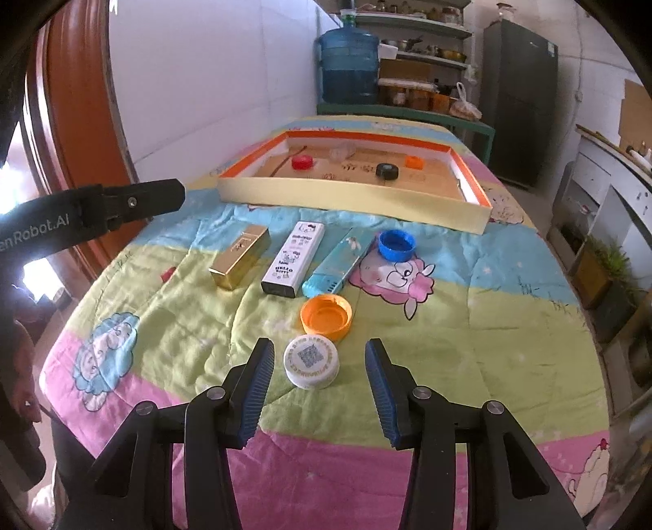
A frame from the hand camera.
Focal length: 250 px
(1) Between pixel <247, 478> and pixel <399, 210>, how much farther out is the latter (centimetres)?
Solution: Roughly 13.8 cm.
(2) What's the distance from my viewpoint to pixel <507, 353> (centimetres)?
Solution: Around 13.0 cm.
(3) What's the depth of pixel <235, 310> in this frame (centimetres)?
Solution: I'd say 16.8 cm.
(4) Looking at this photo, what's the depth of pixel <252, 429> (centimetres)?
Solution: Estimated at 7.3 cm.
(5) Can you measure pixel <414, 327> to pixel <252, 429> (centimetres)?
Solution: About 11.6 cm.
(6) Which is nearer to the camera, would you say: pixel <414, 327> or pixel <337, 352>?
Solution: That's pixel <337, 352>.
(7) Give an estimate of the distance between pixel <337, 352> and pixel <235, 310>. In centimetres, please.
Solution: ~8.0 cm
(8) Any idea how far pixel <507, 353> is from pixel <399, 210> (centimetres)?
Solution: About 16.1 cm, straight-line.
